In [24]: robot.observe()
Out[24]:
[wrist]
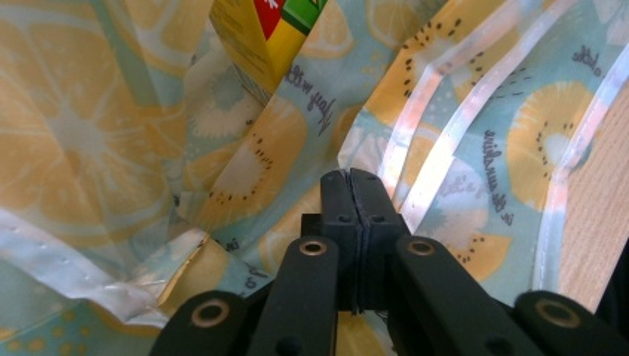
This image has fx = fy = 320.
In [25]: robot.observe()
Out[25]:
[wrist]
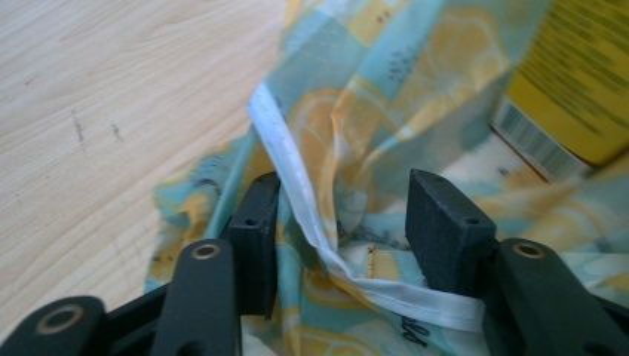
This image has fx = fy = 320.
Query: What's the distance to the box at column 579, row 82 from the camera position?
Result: 93 mm
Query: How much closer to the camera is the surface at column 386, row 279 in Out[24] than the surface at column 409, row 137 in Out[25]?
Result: 47 mm
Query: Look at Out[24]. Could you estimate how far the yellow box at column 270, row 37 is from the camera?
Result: 95 mm
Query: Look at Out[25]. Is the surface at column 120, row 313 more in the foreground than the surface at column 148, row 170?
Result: yes
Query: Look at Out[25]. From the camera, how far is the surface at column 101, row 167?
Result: 179 mm
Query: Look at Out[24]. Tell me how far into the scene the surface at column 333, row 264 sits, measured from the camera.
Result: 65 mm
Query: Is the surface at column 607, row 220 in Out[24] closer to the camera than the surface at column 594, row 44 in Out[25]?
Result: no
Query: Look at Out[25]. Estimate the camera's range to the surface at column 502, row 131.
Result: 136 mm
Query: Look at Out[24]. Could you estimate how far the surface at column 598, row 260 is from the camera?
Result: 114 mm
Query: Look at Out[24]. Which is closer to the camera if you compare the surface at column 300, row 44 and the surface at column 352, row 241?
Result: the surface at column 352, row 241
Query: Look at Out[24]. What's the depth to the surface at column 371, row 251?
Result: 75 mm
